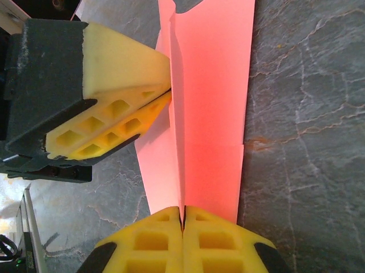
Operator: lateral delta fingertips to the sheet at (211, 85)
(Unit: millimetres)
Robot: Right 13 millimetres
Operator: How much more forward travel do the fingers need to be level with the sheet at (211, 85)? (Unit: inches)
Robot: 1.7 inches
